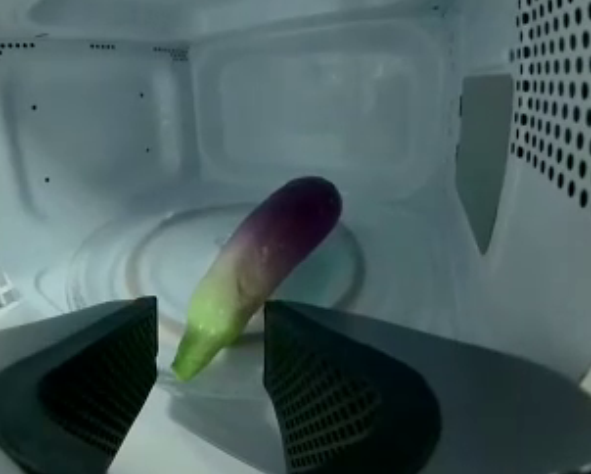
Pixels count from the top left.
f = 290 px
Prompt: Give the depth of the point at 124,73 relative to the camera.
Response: Approx. 8.9 inches.

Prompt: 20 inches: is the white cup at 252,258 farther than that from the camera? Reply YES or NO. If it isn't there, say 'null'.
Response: null

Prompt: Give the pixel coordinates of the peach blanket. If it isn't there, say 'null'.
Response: null

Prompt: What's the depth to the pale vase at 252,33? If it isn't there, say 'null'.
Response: null

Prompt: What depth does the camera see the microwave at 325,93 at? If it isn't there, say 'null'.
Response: Approx. 10.9 inches.

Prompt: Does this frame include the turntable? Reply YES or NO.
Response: YES.

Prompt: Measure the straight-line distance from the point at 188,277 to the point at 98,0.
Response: Approx. 7.7 inches.

